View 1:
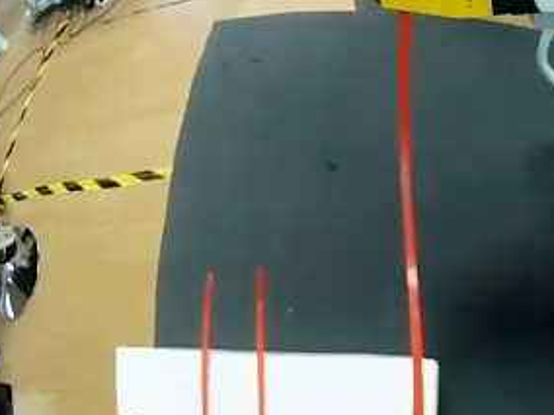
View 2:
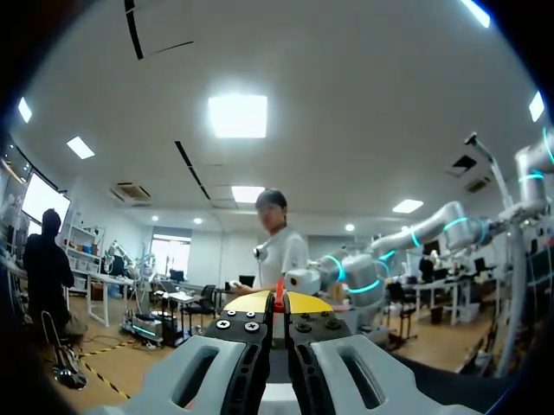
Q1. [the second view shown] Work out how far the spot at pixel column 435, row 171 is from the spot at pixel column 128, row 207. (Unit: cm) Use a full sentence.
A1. The actual distance between the spot at pixel column 435, row 171 and the spot at pixel column 128, row 207 is close to 673.8 cm.

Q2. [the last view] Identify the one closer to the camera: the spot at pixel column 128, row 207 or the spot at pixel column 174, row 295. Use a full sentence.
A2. From the camera's viewpoint, the closer of the spot at pixel column 128, row 207 and the spot at pixel column 174, row 295 is the spot at pixel column 174, row 295.

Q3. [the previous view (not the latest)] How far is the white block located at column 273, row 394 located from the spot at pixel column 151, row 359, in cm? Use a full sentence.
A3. In the real scene, the white block located at column 273, row 394 and the spot at pixel column 151, row 359 are separated by 11.4 cm, point to point.

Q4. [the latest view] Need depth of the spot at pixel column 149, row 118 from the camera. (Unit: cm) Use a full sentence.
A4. The distance between the lens and the spot at pixel column 149, row 118 is 147.9 cm.

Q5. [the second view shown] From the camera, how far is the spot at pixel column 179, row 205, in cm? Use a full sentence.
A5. Seen from the camera, the spot at pixel column 179, row 205 lies at a depth of 372.5 cm.

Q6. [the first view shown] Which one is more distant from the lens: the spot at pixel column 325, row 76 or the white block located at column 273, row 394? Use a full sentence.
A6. For the spot at pixel column 325, row 76 versus the white block located at column 273, row 394, the deeper object is the spot at pixel column 325, row 76.

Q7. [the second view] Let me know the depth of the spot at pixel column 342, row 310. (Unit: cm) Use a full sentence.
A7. The photo places the spot at pixel column 342, row 310 at a depth of 154.4 cm.

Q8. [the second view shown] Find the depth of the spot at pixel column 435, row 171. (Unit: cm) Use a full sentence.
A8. The scene depth at the spot at pixel column 435, row 171 is 232.0 cm.

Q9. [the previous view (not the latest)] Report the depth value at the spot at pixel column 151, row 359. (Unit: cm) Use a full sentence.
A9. The range from the camera to the spot at pixel column 151, row 359 is 32.9 cm.

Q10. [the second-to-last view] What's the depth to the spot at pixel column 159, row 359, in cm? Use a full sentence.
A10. Along the camera's viewing axis, the spot at pixel column 159, row 359 is 32.7 cm out.

